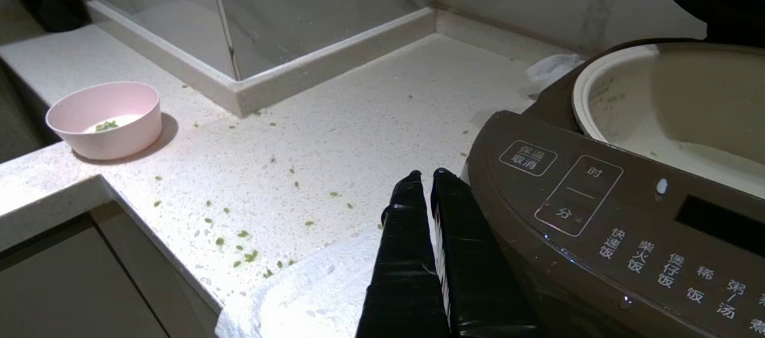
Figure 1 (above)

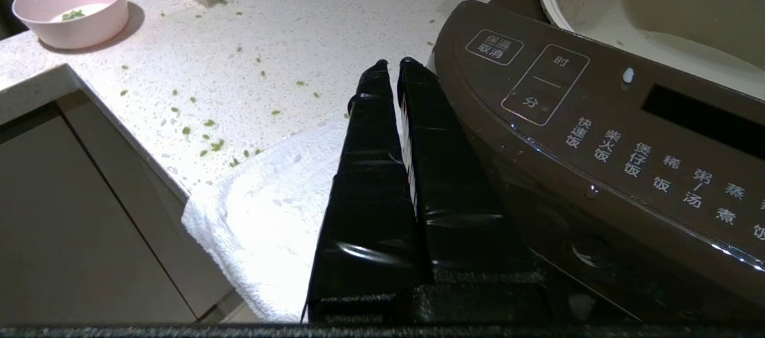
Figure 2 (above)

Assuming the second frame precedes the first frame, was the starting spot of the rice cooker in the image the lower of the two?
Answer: No
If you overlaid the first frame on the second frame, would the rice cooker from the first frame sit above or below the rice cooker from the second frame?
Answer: Below
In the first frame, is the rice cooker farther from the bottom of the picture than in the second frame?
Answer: No
